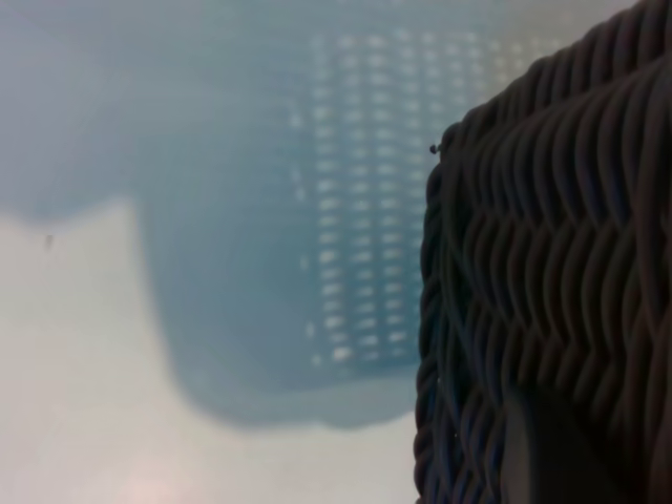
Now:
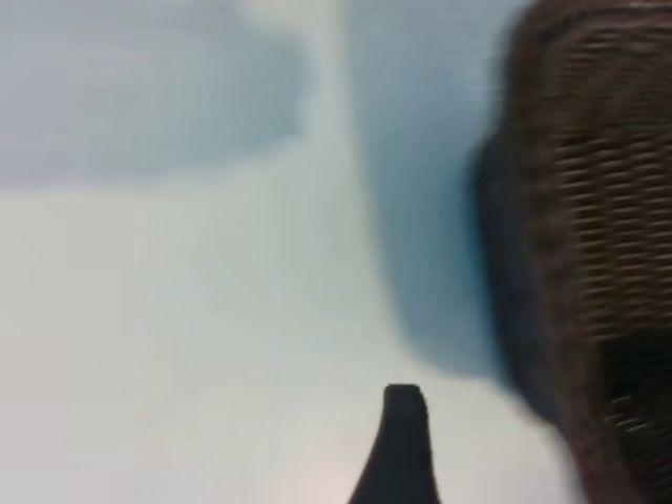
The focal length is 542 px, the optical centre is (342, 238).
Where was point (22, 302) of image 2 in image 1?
out of view
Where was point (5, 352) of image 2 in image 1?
out of view
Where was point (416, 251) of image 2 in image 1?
[401, 189]
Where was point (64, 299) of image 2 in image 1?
out of view
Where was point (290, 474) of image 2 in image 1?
[215, 435]
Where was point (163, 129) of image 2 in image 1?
out of view
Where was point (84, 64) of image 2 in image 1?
out of view
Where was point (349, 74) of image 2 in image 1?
out of view
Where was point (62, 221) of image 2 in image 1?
out of view
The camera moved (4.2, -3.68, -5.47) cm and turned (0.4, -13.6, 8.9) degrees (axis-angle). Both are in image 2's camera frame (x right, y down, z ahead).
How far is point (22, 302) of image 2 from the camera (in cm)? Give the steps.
Match in image 1: out of view, so can't triangulate
Estimated depth ~ 24.2 cm
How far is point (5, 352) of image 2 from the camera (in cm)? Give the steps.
Match in image 1: out of view, so can't triangulate
Estimated depth ~ 24.3 cm
